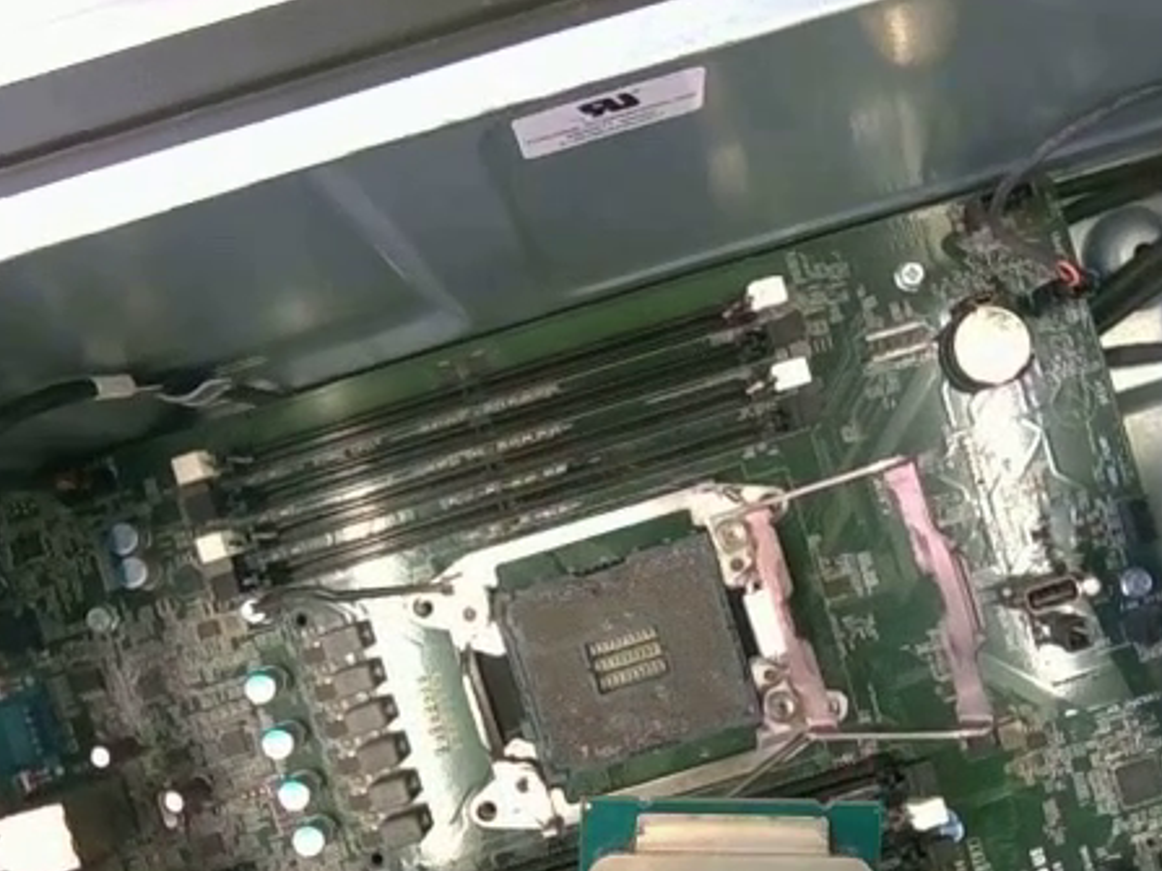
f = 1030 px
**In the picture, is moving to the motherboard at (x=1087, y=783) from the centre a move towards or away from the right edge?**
Towards.

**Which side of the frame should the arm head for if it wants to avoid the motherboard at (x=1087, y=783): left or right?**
Left.

